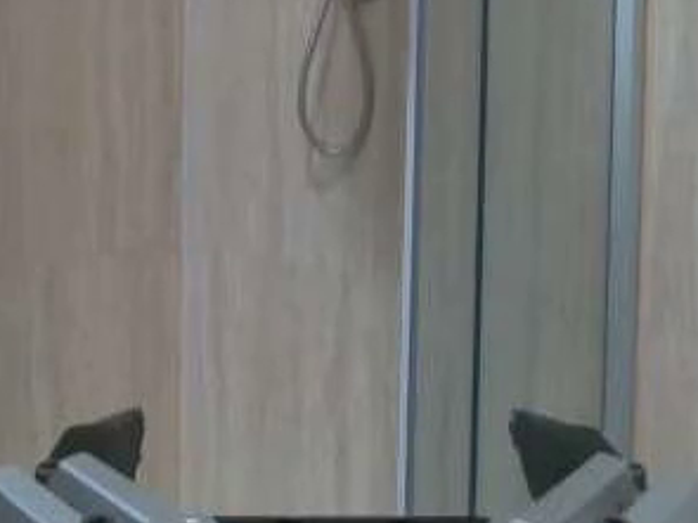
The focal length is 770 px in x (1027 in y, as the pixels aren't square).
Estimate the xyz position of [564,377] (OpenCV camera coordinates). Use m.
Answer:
(0.275, 0.110, 1.029)

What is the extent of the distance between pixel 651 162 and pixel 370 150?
420 mm

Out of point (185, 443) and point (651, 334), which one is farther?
point (185, 443)

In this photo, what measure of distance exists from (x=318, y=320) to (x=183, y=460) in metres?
0.388

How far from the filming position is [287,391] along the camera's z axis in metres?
1.333

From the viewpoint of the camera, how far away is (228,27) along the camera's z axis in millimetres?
1382

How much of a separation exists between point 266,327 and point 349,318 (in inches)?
6.95

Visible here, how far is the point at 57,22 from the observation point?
125.2 centimetres

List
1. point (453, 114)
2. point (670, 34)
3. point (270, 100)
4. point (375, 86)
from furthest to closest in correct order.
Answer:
point (270, 100) → point (375, 86) → point (670, 34) → point (453, 114)

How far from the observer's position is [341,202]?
1.257m

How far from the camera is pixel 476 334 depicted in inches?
28.57

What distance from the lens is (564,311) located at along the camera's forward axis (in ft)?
3.374

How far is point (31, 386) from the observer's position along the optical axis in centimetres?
127.1

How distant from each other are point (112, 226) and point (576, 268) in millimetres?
798

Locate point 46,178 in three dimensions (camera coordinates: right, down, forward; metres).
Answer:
(-0.510, -0.104, 1.260)

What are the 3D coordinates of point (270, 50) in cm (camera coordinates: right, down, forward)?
(-13.7, -27.7, 133.0)

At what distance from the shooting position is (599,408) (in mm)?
1012

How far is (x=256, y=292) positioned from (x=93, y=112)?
0.374 metres

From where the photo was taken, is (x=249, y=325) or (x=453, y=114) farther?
(x=249, y=325)

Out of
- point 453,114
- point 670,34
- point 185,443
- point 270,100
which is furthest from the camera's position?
point 185,443

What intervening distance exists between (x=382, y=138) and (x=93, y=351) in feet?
1.935

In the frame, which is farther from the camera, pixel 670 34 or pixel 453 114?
pixel 670 34

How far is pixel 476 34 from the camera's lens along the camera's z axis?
698 millimetres
